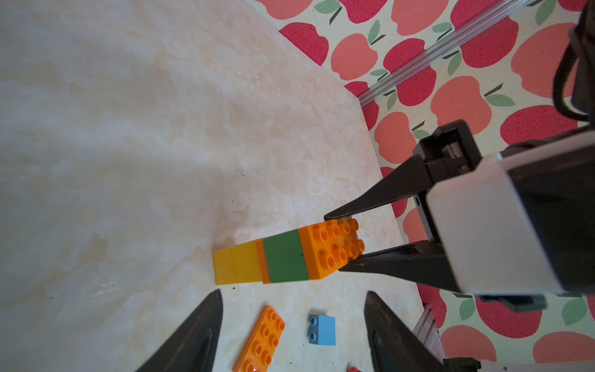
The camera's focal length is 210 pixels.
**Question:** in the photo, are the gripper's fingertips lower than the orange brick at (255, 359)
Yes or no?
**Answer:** No.

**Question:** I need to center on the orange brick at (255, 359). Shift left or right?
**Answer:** Going by the photo, left.

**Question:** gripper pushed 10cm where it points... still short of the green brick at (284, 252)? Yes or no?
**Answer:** no

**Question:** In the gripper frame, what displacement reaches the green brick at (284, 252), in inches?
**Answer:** Measured from the fingertips in the gripper's frame, the green brick at (284, 252) lies 0.3in to the left, 1.0in down and 2.1in forward.

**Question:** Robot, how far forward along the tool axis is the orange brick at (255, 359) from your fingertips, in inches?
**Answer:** Approx. 2.0in.

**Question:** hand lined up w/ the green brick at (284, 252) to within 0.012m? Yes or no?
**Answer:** no

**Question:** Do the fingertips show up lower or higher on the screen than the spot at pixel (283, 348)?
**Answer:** The fingertips are higher in the shot.

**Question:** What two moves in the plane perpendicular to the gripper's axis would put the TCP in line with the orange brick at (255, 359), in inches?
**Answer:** It's 1.5in to the left and 6.2in down in the gripper's frame.

